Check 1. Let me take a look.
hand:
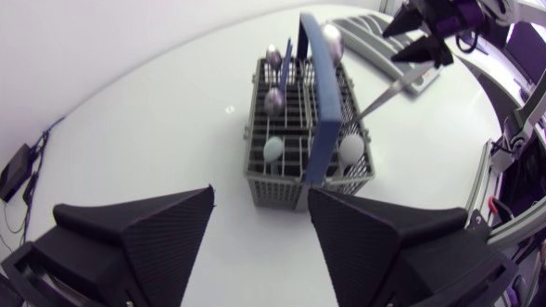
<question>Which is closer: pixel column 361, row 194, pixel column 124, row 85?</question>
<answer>pixel column 361, row 194</answer>
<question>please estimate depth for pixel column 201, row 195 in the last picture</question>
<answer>about 8.9 cm</answer>
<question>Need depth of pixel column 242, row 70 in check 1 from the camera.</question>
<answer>about 49.8 cm</answer>
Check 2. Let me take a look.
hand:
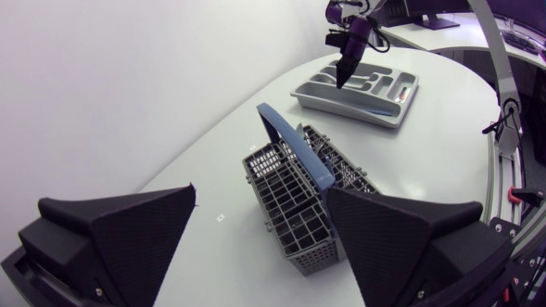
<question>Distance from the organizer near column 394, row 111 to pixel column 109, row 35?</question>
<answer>about 87.9 cm</answer>
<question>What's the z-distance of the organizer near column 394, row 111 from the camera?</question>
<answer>about 49.4 cm</answer>
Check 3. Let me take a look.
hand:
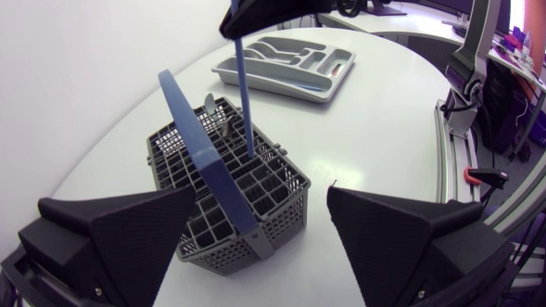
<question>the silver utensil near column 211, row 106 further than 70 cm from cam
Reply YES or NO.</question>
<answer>NO</answer>
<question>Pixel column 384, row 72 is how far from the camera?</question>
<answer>about 53.0 cm</answer>
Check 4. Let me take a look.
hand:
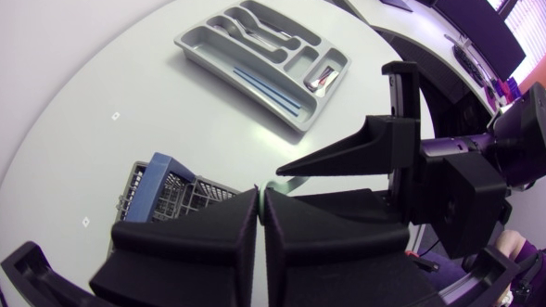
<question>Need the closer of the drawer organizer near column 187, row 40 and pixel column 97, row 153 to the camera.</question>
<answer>pixel column 97, row 153</answer>
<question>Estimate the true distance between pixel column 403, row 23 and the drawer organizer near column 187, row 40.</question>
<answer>about 104.4 cm</answer>
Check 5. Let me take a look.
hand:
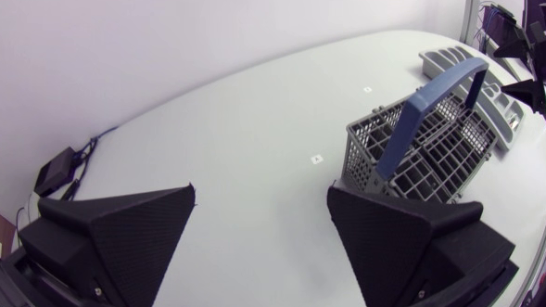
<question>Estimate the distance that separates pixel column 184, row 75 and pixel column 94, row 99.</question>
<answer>about 30.4 cm</answer>
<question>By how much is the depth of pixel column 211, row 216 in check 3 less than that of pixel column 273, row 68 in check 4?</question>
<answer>21.1 cm</answer>
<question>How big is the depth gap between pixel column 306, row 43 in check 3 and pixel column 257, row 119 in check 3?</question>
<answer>about 16.0 cm</answer>
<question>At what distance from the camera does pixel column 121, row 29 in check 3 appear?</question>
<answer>about 47.2 cm</answer>
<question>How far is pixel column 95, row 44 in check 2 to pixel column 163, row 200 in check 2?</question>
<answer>about 69.6 cm</answer>
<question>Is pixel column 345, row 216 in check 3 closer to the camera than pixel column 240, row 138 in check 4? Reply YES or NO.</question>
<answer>YES</answer>
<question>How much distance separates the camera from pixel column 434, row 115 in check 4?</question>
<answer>about 157.7 cm</answer>
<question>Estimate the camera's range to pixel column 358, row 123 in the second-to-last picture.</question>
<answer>about 45.5 cm</answer>
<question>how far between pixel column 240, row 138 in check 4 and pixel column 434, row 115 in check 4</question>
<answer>about 205.7 cm</answer>
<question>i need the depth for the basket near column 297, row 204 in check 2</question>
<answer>about 28.4 cm</answer>
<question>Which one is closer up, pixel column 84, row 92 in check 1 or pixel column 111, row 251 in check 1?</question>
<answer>pixel column 111, row 251 in check 1</answer>
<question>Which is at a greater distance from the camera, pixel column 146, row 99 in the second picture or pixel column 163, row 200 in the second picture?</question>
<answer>pixel column 146, row 99 in the second picture</answer>
